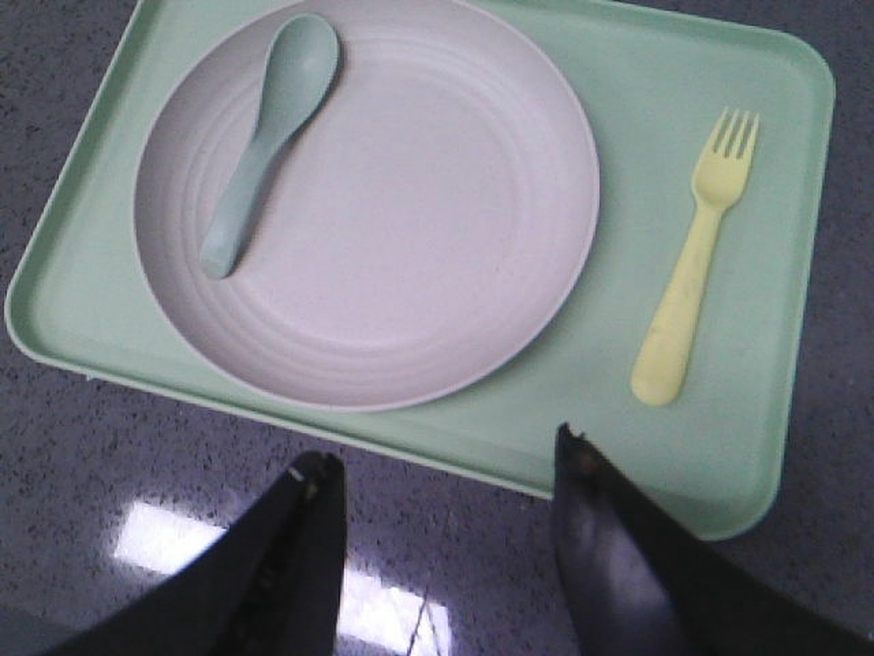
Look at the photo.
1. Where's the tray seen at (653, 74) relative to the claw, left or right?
Right.
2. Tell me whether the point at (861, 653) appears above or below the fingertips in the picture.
Below.
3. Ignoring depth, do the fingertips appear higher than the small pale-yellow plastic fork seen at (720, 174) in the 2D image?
No.
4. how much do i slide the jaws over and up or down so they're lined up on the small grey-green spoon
73 mm to the left, then 75 mm up.
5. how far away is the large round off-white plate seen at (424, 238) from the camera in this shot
343 mm.
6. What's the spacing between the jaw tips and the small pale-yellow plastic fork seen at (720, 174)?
287 mm.
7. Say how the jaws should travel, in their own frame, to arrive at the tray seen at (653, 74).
113 mm to the right, then 63 mm up, then 288 mm forward.
